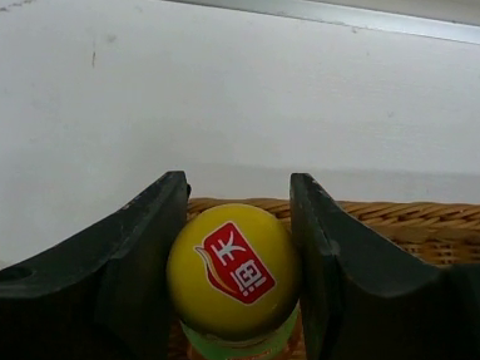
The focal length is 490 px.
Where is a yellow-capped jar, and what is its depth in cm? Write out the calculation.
Pixel: (232, 264)
Opposite edges: (168, 287), (298, 287)
Span in pixels = 298 - 168 = 130 px
Physical span ~ 2.9 cm
Distance = focal length * physical span / span in pixels = 490 * 2.9 / 130 = 10.9 cm
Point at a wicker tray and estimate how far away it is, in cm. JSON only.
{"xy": [446, 235], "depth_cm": 34.1}
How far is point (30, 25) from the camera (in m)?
0.425
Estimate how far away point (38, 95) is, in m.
0.402
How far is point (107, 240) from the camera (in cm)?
9.2
